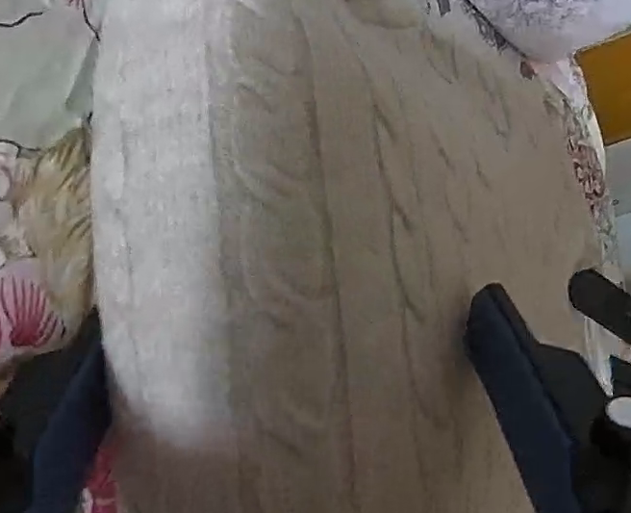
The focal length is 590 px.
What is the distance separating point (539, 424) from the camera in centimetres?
9.0

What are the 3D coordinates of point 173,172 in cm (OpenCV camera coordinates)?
(-2.3, -1.3, 9.3)

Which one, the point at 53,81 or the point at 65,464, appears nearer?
the point at 65,464

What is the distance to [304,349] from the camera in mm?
97

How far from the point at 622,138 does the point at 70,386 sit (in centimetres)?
178.5

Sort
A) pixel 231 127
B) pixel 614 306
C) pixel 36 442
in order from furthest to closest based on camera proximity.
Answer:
pixel 614 306 → pixel 231 127 → pixel 36 442

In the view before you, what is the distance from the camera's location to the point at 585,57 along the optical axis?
1594mm

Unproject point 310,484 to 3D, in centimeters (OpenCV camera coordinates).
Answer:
(-0.1, 3.8, 9.3)

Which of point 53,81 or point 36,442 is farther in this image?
point 53,81

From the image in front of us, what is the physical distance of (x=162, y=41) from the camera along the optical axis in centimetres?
9.6

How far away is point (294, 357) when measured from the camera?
0.096 meters

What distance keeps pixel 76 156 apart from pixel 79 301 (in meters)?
0.031

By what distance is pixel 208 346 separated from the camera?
0.090 metres

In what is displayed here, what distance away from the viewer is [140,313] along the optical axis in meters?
0.094

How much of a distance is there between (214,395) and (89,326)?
0.033 m

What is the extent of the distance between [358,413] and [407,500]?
1.00 inches

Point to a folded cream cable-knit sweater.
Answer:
[311, 217]

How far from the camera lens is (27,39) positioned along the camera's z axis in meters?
0.108
